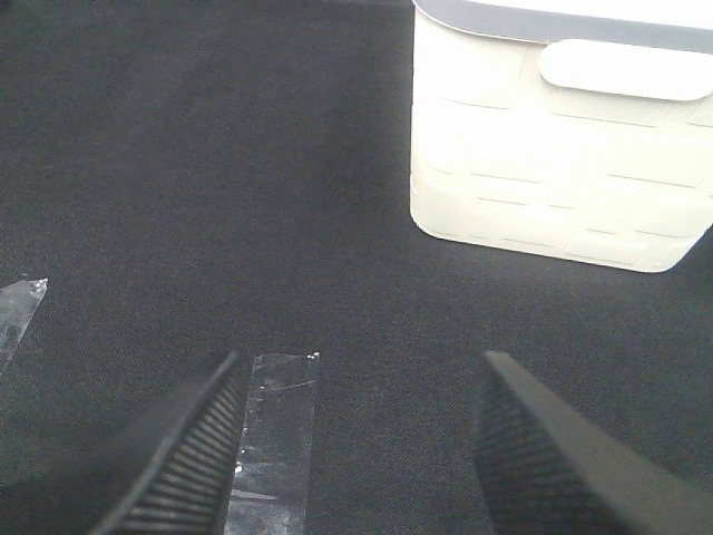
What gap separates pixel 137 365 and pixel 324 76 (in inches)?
13.98

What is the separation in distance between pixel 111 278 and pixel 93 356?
2.57 inches

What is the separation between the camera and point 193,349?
38.9 cm

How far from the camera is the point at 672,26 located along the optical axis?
266mm

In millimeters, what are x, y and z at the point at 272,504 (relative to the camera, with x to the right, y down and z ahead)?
(-49, 150, 329)

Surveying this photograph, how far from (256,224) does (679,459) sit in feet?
1.117

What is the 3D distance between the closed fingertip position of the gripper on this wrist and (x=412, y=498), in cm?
24.5

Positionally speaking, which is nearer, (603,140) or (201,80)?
(603,140)

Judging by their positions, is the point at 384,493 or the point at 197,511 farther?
the point at 384,493

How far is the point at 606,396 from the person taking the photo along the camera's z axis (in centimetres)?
37.8

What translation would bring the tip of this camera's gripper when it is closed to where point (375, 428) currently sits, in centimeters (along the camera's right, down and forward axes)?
(1.2, 8.4, 23.9)

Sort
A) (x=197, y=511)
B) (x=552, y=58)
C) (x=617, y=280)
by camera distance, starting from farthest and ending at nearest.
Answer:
1. (x=617, y=280)
2. (x=552, y=58)
3. (x=197, y=511)

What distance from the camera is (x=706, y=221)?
36.9cm

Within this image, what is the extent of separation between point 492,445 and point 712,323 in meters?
0.389

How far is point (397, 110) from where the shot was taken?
56.0 cm

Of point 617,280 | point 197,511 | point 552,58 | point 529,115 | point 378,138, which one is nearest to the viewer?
point 197,511

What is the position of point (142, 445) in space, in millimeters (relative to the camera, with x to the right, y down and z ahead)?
(-31, 28, 80)

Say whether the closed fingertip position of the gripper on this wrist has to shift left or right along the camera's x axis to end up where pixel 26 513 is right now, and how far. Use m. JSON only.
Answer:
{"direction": "left", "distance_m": 0.037}

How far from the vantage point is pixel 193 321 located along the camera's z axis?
1.323 ft

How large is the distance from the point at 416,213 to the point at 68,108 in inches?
14.05

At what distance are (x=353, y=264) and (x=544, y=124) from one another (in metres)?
0.182

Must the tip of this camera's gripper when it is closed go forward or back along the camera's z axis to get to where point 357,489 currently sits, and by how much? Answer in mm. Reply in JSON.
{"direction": "forward", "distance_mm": 215}

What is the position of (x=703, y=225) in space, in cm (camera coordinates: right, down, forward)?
(23.0, -1.5, 37.4)

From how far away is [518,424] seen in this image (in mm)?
94

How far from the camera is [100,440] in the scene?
0.348m

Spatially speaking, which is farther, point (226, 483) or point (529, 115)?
point (529, 115)

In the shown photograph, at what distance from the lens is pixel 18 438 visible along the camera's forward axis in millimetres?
347
